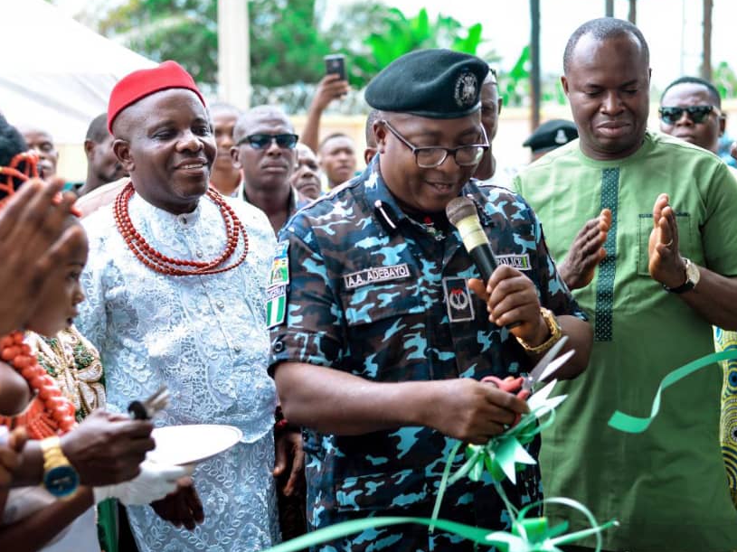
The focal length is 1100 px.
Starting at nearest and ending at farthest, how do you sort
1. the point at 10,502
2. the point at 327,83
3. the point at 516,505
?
the point at 10,502, the point at 516,505, the point at 327,83

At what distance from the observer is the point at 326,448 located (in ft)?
9.30

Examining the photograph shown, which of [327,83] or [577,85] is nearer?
[577,85]

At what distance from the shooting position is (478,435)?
94.6 inches

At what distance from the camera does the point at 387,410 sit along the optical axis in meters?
2.52

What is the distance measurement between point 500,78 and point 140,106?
23.6m

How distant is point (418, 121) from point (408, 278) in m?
0.40

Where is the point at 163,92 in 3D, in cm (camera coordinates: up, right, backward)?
(62, -69, -372)

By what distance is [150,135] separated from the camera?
144 inches

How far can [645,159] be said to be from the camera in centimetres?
372

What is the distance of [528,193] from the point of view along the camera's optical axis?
3861 millimetres

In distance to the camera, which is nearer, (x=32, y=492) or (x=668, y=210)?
(x=32, y=492)

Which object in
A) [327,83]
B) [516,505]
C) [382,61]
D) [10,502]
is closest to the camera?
[10,502]

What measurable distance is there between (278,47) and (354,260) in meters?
32.0

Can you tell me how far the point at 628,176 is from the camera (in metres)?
3.71

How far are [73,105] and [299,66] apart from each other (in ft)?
88.6

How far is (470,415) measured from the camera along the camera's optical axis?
7.82 ft

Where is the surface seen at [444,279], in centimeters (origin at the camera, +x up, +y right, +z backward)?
(-1, 20, -283)

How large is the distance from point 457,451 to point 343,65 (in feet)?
15.2

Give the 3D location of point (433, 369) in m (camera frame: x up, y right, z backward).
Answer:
(-0.24, 0.16, -2.78)

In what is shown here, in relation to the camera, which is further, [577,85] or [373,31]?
[373,31]

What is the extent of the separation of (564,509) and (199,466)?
3.97 feet

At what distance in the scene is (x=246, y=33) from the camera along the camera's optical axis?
52.3 feet
